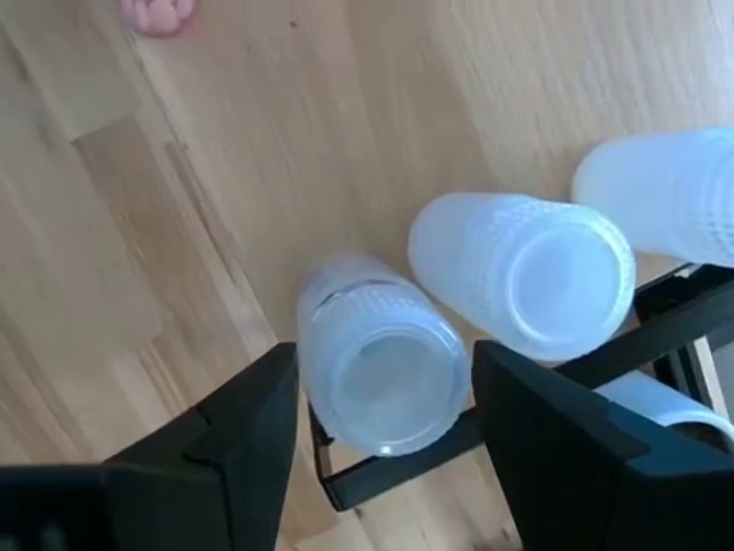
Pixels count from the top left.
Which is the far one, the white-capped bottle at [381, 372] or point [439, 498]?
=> point [439, 498]
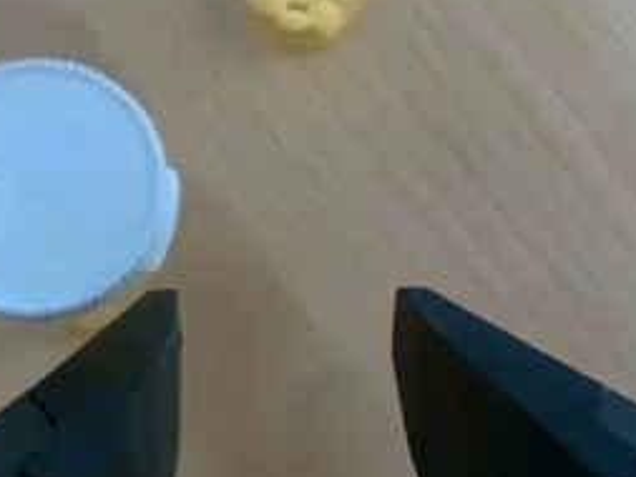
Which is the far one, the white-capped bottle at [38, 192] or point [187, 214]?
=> point [187, 214]
